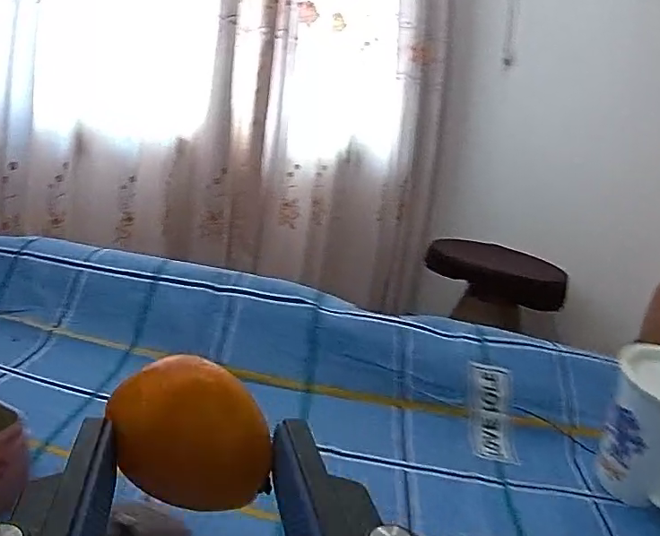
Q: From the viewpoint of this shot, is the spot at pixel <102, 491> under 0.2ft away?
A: no
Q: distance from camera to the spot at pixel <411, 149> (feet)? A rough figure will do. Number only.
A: 8
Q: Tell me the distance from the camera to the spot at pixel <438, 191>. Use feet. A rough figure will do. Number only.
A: 9
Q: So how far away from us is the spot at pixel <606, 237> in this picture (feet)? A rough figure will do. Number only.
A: 7
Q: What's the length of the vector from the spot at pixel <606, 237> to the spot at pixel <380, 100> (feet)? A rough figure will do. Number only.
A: 4
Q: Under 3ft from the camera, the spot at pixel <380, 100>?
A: no
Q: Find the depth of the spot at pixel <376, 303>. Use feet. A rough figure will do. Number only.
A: 8
